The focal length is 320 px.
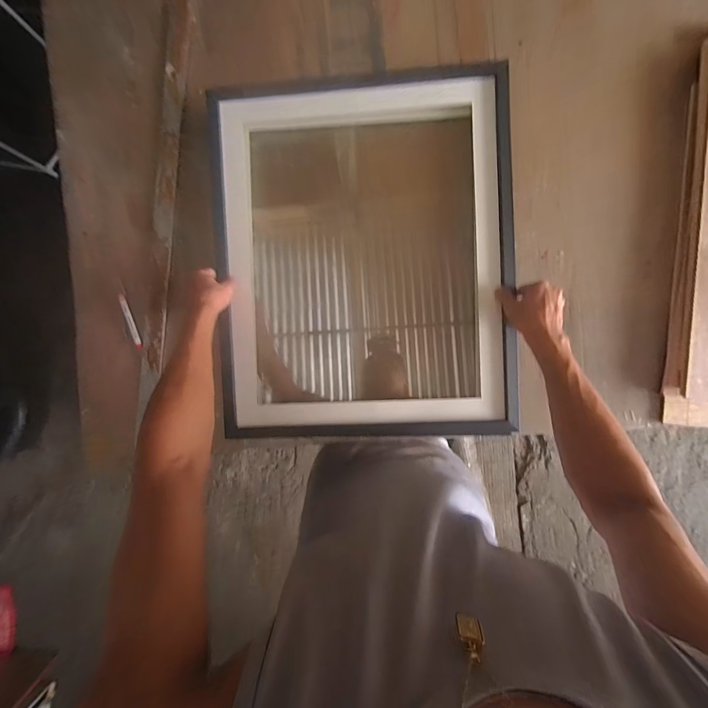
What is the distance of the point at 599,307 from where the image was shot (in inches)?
22.45

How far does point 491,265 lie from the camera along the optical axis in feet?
1.787

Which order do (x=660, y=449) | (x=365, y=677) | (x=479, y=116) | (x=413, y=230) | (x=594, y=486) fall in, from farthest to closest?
1. (x=660, y=449)
2. (x=413, y=230)
3. (x=479, y=116)
4. (x=594, y=486)
5. (x=365, y=677)

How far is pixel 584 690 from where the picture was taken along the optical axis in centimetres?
14.9

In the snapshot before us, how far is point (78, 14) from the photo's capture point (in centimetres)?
60.3

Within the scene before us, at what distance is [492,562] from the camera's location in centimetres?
24.1

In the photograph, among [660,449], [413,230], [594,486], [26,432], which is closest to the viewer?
[594,486]

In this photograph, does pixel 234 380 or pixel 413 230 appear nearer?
pixel 234 380

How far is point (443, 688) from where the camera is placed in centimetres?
15.2

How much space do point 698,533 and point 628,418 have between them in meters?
1.362

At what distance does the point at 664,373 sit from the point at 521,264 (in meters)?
0.309

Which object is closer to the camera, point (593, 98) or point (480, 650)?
point (480, 650)

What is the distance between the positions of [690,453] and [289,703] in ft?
6.096

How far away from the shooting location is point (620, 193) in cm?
56.4

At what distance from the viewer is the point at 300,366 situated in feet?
2.531

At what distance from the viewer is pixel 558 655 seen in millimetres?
166

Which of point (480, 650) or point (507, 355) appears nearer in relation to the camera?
point (480, 650)

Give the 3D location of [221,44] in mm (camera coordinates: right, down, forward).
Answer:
(-244, -568, 589)

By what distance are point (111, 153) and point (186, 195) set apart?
16.8 cm

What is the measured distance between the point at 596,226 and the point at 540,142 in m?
0.179

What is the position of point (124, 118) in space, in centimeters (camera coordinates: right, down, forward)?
(-43.4, -44.5, 60.6)

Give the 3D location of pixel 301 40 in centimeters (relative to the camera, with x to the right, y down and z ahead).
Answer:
(-9.7, -57.9, 59.2)

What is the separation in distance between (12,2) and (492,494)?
241.0 centimetres
